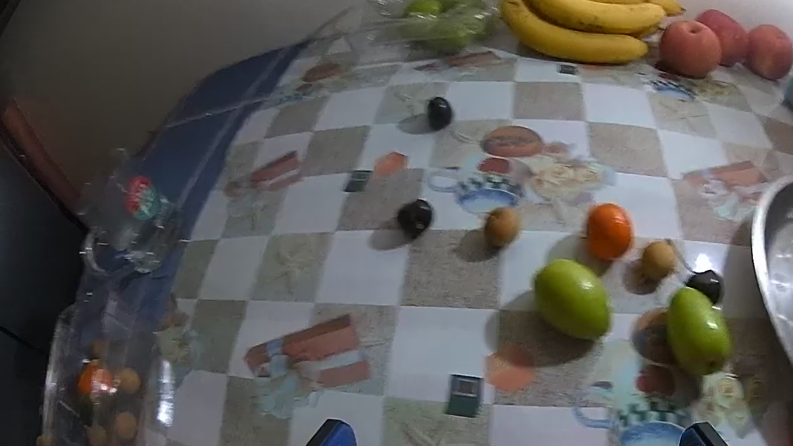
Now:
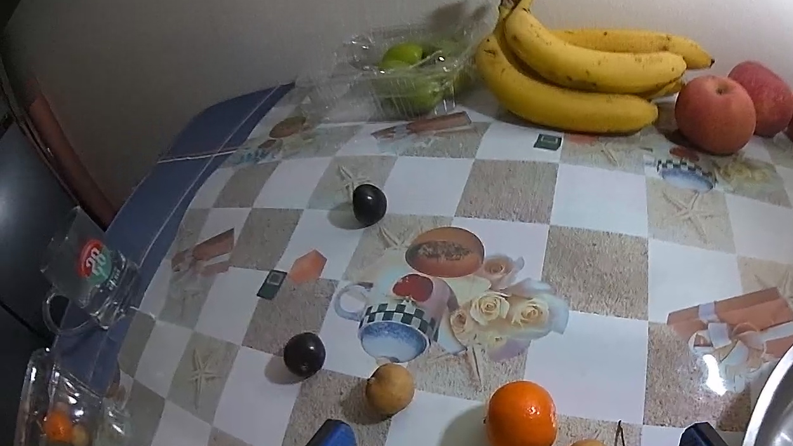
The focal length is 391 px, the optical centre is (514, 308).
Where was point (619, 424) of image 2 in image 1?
[668, 239]
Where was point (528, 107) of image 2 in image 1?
[549, 44]
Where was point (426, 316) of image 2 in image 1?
[512, 182]
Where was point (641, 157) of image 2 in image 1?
[639, 79]
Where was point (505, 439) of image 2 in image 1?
[605, 237]
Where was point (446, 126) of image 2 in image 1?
[479, 60]
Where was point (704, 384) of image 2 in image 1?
[716, 216]
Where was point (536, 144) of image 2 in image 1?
[560, 71]
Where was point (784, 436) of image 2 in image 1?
[778, 254]
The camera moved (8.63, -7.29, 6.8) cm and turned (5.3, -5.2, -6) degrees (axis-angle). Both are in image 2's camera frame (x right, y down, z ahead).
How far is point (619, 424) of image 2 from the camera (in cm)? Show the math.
Match in image 1: (668, 239)
Lens distortion: too large to triangulate
Depth ≈ 19.2 cm
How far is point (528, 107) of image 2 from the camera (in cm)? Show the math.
Match in image 1: (549, 44)
Lens distortion: too large to triangulate
Depth ≈ 29.9 cm
